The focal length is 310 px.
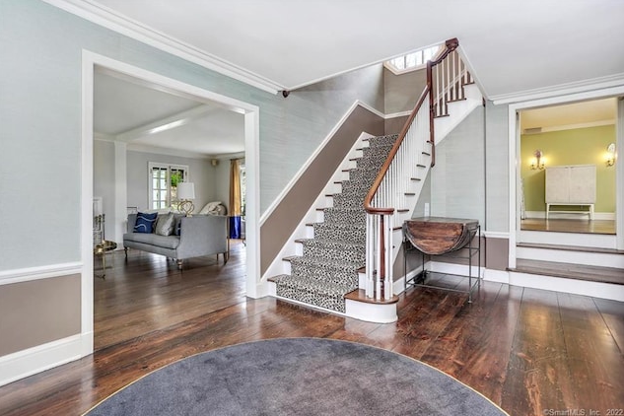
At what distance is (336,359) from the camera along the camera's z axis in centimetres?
210

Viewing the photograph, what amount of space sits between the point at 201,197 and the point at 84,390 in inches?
327

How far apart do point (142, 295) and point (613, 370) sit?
4.11 meters

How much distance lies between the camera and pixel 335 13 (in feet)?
7.17

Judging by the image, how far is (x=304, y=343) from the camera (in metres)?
2.34

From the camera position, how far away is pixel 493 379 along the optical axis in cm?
184

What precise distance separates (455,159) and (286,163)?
93.1 inches

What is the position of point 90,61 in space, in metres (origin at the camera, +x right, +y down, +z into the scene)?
(-1.53, -1.01, 2.16)

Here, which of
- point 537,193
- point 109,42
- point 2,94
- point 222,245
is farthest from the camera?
point 537,193

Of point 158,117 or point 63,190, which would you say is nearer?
point 63,190

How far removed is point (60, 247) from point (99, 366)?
0.81 m

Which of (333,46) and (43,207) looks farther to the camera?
(333,46)

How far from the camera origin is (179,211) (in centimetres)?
790

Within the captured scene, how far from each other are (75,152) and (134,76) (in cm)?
74

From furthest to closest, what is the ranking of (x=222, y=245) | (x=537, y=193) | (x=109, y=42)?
(x=537, y=193), (x=222, y=245), (x=109, y=42)

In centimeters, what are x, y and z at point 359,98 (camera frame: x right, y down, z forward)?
(80, -186, 531)

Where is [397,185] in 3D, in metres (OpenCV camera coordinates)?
(0.97, -0.25, 3.54)

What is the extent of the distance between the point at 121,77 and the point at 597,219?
9078 millimetres

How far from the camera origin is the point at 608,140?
681 centimetres

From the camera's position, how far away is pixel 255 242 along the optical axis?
3427 millimetres

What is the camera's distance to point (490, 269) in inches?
160

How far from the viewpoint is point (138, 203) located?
314 inches

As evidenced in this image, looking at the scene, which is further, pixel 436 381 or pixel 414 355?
pixel 414 355
